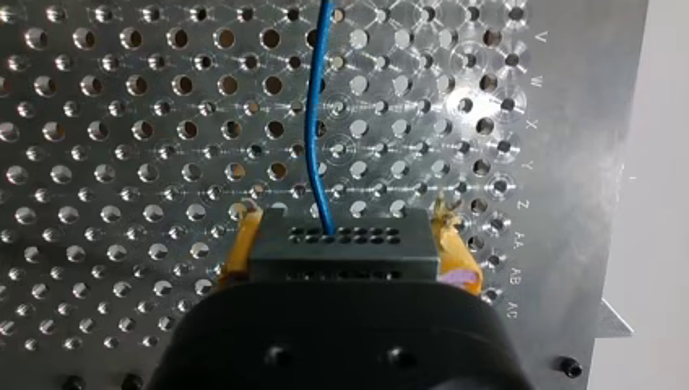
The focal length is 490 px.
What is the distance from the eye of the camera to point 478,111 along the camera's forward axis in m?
0.236

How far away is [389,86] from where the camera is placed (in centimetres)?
22.9

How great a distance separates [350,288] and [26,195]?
210mm

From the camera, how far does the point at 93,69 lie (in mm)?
218

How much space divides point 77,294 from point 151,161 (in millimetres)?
81

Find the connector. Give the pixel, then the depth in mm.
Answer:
(342,251), 110 mm

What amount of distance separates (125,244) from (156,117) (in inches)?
2.59

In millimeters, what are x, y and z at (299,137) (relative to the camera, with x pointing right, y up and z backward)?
(-21, 30, -233)

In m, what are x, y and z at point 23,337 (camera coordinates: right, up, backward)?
(-0.165, -0.071, -0.252)

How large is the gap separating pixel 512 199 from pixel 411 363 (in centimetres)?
19.3

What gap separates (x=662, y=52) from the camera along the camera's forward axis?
9.34 inches

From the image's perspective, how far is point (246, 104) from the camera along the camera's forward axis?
0.227 metres

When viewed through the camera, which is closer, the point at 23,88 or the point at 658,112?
the point at 23,88

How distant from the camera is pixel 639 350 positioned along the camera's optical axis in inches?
11.37

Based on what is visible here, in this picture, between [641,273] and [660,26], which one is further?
[641,273]

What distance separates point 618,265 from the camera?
271mm

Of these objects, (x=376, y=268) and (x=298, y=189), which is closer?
(x=376, y=268)

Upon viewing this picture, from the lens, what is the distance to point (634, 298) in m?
0.279
